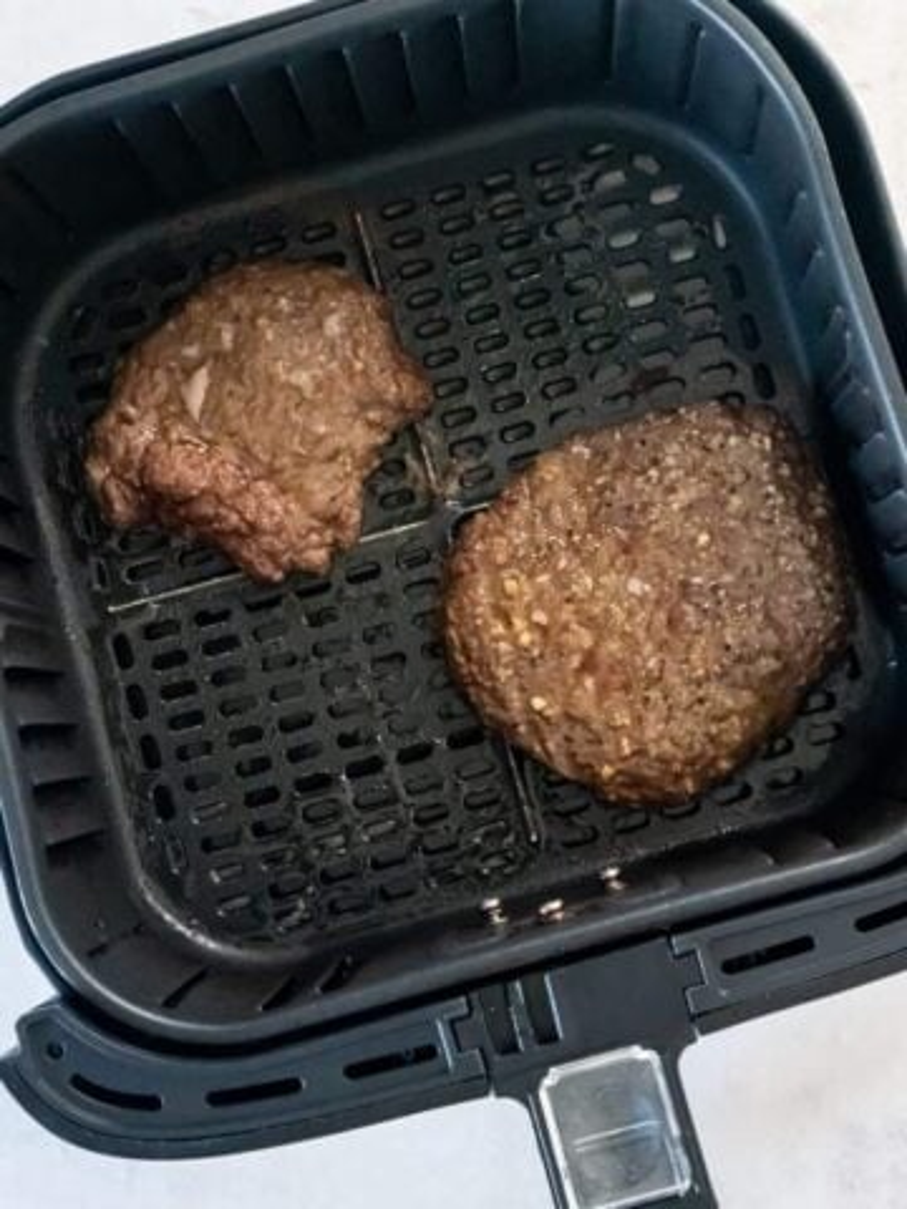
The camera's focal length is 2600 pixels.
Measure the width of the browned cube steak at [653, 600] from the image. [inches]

That'd be about 4.2 in.

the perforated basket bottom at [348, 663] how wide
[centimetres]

It's about 24.2 cm across.

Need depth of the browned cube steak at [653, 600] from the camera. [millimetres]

Depth: 676 mm.

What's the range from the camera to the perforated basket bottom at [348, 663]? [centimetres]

It's roughly 70.8 cm from the lens.

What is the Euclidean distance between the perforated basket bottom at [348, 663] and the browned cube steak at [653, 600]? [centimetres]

I'd say 8.8 cm.

